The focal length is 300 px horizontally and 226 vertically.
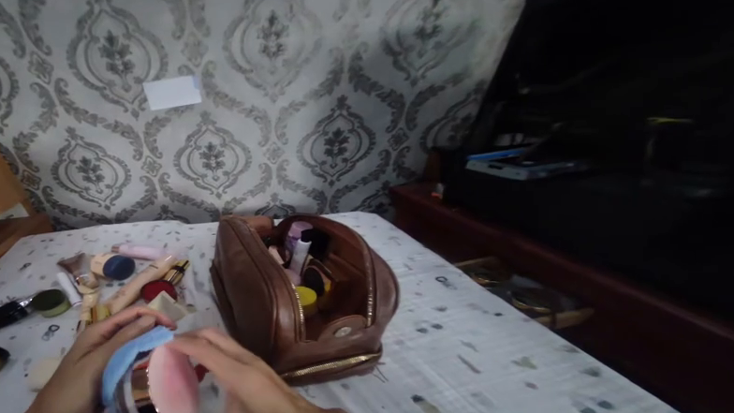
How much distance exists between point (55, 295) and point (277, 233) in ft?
1.369

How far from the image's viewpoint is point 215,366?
6.91 inches

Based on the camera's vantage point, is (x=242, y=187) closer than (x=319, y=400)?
No

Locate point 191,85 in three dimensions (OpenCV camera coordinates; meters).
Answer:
(-0.384, -0.389, 0.658)

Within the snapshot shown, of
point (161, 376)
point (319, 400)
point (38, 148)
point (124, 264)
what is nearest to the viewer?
point (161, 376)

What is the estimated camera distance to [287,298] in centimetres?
26.7

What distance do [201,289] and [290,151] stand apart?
0.590m

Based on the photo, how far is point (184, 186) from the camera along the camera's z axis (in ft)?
2.511

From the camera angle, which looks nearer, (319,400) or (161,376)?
(161,376)

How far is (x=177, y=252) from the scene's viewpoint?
1.692ft

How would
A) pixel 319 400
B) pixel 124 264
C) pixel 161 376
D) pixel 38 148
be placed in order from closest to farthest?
pixel 161 376 < pixel 319 400 < pixel 124 264 < pixel 38 148

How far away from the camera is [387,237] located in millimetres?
707

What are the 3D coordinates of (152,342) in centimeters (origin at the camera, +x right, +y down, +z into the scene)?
(-14.3, 13.3, 16.5)

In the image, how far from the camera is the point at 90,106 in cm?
56.1

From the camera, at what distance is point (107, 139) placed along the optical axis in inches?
23.80

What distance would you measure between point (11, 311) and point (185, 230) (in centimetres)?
40.2

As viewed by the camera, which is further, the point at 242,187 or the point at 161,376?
the point at 242,187

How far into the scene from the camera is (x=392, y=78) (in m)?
0.916

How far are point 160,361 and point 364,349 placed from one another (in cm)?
23.7

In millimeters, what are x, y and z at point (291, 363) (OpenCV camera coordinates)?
(-67, 227, 304)

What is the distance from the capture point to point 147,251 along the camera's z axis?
0.472m

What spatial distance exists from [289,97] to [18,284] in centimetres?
84.2

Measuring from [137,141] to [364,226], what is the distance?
2.079ft
